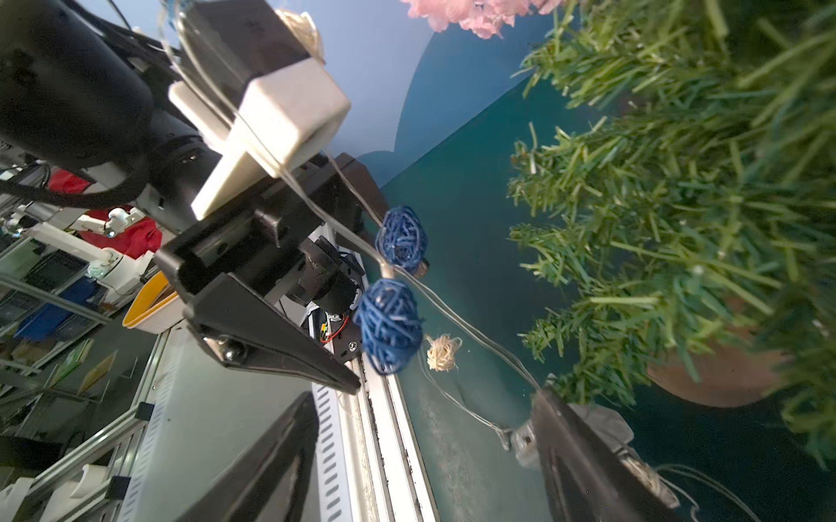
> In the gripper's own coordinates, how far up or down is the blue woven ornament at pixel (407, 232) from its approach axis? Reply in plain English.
From the hand camera's perspective, the blue woven ornament at pixel (407, 232) is offset from the gripper centerline by 1.0 in up.
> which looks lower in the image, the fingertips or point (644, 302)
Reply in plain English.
In the image, the fingertips appear lower than point (644, 302).
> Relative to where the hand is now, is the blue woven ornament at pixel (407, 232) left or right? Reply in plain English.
In this image, the blue woven ornament at pixel (407, 232) sits on the gripper's left.
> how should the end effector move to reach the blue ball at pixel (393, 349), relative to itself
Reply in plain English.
Along the gripper's own axes, the blue ball at pixel (393, 349) is offset from the fingertips by 0.6 in to the left, 0.1 in up and 1.1 in forward.
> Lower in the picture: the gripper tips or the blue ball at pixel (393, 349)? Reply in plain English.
In the picture, the gripper tips appear lower than the blue ball at pixel (393, 349).
